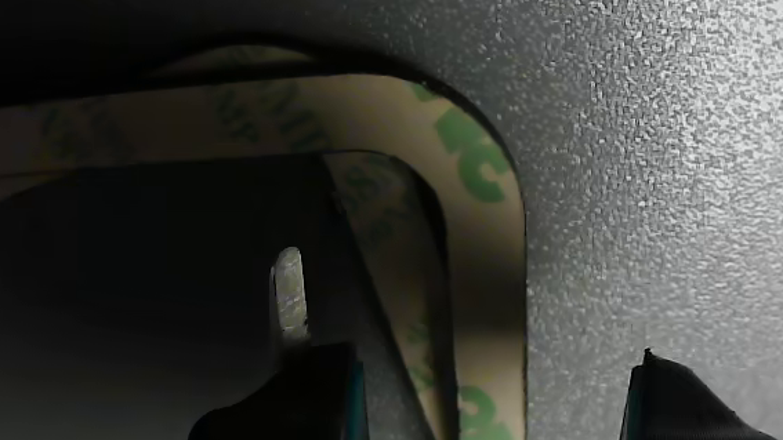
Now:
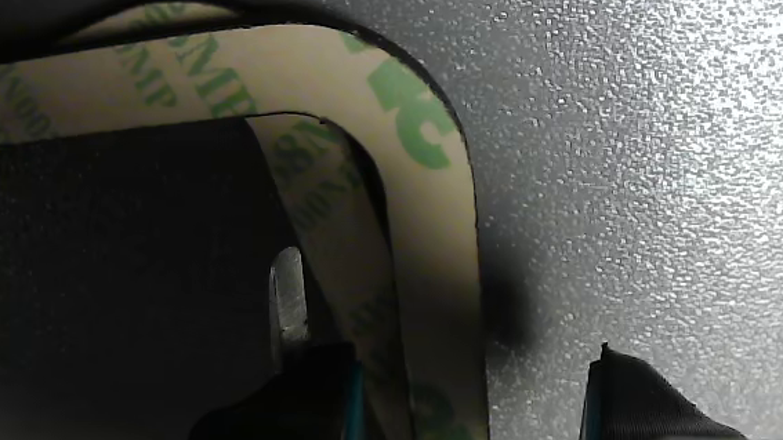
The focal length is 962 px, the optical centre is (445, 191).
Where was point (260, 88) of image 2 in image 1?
[336, 129]
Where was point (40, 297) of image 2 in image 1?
[118, 299]
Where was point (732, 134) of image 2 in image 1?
[752, 173]
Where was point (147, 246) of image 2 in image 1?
[222, 257]
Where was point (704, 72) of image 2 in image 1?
[730, 118]
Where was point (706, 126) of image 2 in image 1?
[729, 165]
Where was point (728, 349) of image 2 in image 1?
[741, 359]
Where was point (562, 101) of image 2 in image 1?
[603, 141]
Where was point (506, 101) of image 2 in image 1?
[552, 139]
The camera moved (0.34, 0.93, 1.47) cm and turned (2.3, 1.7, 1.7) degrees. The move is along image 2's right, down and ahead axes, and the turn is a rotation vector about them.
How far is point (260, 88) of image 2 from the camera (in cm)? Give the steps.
Match in image 1: (336, 129)
Lens distortion: small
Corrected for the turn = (336, 129) rotated by (-2.3, -1.7, -1.7) degrees = (306, 171)
Disparity in y = 171 - 88 = 83 px
Pixels from centre = 171 - 191 = -20 px
Depth = (focal length * move down - pixels from centre * move ahead) / disparity = (962 * 0.93 - (-20) * 1.47) / 83 = (894.66 - (-29.4)) / 83 = 924.06 / 83 = 11.1 cm
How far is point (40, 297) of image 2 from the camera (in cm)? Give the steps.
Match in image 1: (118, 299)
Lens distortion: too large to triangulate
Estimated depth: about 13.0 cm
